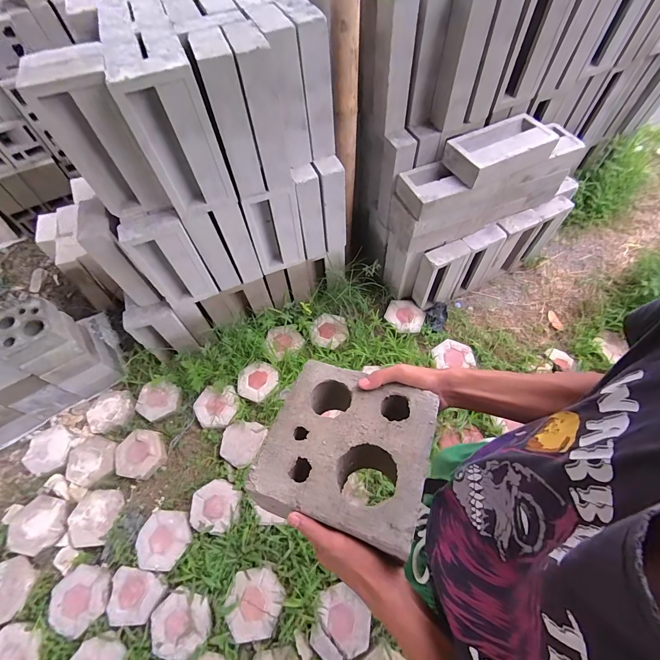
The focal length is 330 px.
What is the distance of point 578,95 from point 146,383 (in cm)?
242.0

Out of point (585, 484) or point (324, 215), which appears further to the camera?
point (324, 215)

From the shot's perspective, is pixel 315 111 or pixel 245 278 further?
pixel 245 278

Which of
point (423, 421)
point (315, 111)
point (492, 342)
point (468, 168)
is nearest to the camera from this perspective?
point (423, 421)

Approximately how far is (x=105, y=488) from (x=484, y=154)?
202.9 centimetres

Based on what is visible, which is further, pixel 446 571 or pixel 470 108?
pixel 470 108

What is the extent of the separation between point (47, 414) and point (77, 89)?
4.588 ft

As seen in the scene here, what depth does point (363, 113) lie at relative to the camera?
1.216 meters

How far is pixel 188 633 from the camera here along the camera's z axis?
1148 mm

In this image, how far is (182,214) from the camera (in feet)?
3.563

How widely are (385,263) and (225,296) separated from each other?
2.656 ft

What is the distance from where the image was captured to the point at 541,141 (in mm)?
1322

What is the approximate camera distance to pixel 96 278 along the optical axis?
5.572 feet

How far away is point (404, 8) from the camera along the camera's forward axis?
0.958 m

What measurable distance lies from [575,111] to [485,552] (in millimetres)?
2064

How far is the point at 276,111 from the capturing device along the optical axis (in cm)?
99.8

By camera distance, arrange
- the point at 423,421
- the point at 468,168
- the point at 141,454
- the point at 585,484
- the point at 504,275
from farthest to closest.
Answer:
the point at 504,275
the point at 141,454
the point at 468,168
the point at 423,421
the point at 585,484

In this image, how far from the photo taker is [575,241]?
1981 millimetres

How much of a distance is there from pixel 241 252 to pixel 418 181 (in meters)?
0.777

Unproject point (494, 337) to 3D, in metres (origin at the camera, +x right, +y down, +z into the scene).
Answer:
(0.844, 0.037, 1.691)

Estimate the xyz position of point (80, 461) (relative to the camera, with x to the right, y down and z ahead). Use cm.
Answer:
(-108.3, 56.9, 142.9)

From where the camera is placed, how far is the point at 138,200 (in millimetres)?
1073

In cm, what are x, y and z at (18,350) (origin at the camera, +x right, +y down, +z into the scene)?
(-116.4, 7.7, 123.2)
